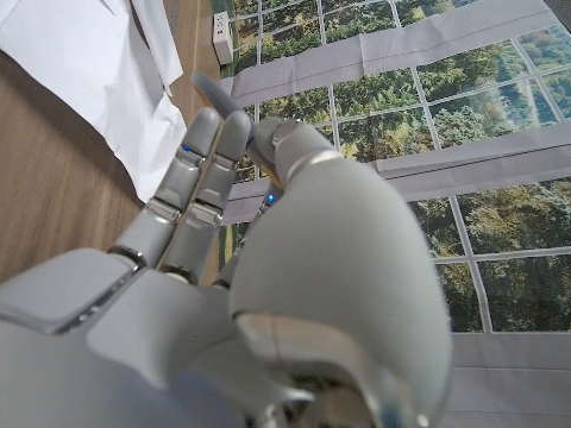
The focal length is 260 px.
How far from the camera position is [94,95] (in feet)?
0.751

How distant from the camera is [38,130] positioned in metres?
0.195

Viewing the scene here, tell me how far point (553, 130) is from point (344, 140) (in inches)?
14.40

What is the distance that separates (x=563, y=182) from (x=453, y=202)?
16.3 cm

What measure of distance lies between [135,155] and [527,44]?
31.80 inches

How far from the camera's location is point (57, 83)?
197mm

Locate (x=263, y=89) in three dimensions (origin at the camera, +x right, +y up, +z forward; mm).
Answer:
(-67, 327, 765)

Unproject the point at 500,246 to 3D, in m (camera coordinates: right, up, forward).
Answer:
(0.368, -0.053, 0.498)

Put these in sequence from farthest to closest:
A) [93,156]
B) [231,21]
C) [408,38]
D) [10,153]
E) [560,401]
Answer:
[231,21] → [408,38] → [560,401] → [93,156] → [10,153]

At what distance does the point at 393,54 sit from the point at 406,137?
0.245 m

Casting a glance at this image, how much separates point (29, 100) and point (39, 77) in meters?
0.022

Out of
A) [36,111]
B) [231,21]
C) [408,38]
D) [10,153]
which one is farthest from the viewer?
[231,21]

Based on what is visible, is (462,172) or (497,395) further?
(462,172)

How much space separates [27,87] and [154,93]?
7.47 inches

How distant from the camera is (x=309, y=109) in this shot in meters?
0.694

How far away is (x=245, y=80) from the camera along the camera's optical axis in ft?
2.644

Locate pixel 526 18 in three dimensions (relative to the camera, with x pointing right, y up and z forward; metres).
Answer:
(0.528, 0.400, 0.659)

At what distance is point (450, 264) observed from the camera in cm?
50.3

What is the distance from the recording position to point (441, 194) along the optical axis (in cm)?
55.2

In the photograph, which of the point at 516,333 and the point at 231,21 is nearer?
the point at 516,333

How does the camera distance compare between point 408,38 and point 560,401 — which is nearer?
point 560,401

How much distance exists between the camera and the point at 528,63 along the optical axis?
1.997 ft

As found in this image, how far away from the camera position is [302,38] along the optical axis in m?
0.819
